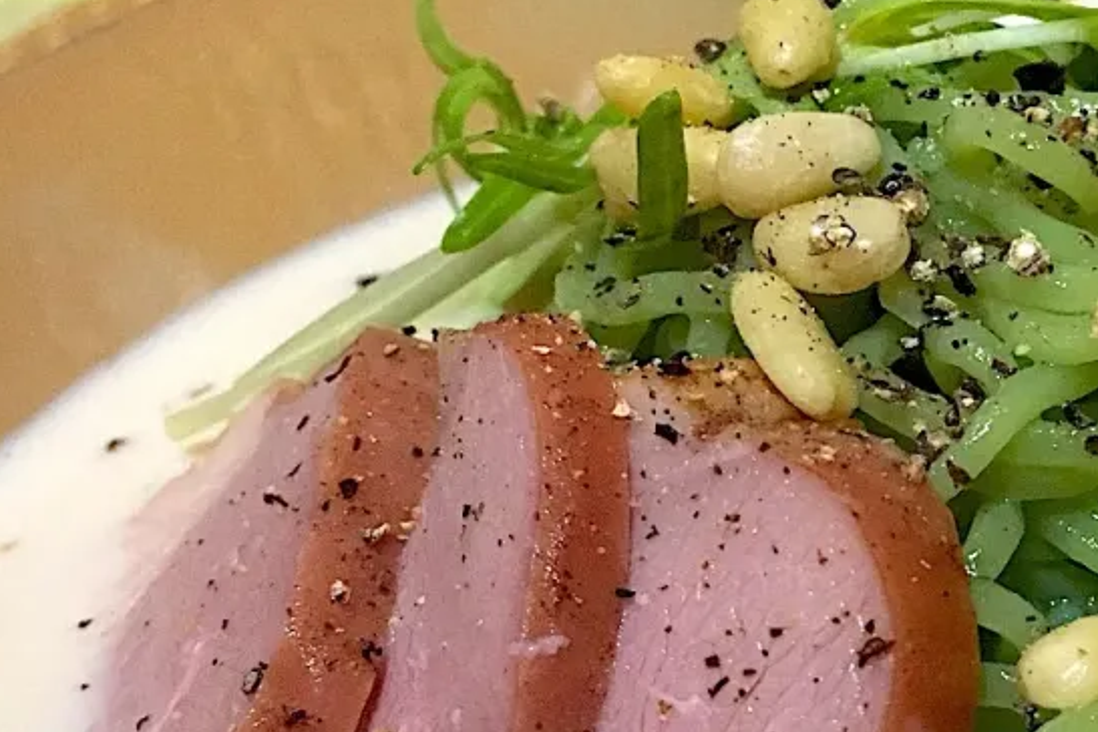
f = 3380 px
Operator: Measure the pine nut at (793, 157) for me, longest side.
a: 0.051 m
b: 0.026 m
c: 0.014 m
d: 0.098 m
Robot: c: 0.014 m
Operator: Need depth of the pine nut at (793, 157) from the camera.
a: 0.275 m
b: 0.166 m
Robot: a: 0.275 m
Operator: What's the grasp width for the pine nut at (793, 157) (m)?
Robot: 0.007 m
